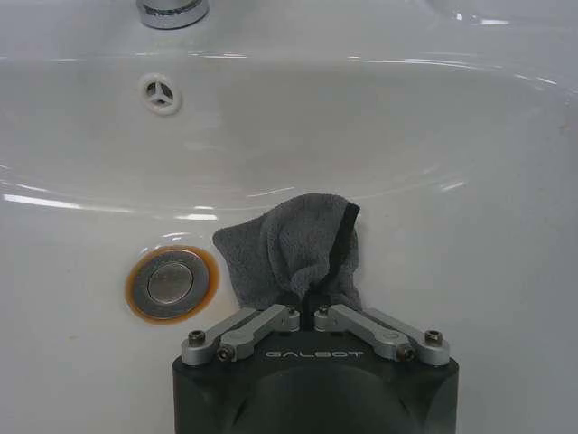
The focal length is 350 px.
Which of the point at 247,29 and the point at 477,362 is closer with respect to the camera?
the point at 477,362

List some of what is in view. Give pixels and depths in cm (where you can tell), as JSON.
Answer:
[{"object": "dark grey towel", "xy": [294, 252]}, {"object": "round drain", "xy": [169, 282], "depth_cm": 26.0}]

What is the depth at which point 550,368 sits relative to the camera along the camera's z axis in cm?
19.3

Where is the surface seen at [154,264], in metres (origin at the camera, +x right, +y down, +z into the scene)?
(-0.099, 0.035, 0.268)

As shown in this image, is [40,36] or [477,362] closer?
[477,362]

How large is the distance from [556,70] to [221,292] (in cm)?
24.5

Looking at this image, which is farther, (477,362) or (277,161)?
(277,161)

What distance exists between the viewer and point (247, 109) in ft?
0.775

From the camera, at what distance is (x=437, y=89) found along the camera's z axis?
211mm

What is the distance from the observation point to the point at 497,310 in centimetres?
21.0

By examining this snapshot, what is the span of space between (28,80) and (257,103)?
0.156 metres

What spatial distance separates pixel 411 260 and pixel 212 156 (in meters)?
0.158

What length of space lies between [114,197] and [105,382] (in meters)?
0.137

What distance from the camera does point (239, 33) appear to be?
230 millimetres

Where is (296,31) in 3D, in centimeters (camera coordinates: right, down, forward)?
(0.8, -12.3, 22.9)

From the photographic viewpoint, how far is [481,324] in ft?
0.686

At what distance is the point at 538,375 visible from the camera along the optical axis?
0.193 m

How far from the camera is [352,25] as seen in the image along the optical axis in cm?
23.2
